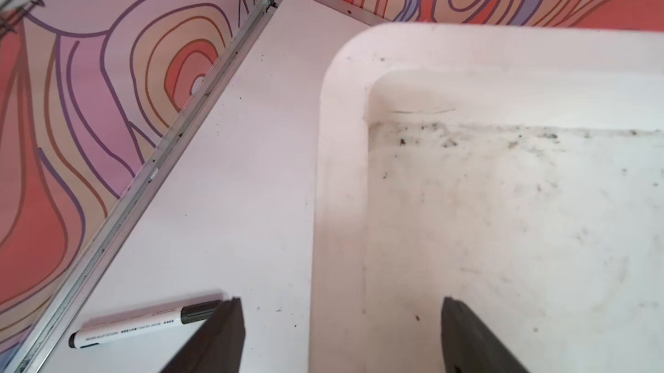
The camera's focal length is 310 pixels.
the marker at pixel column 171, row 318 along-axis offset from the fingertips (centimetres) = 14
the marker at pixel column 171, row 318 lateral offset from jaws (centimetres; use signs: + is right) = -17
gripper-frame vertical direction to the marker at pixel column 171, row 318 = down
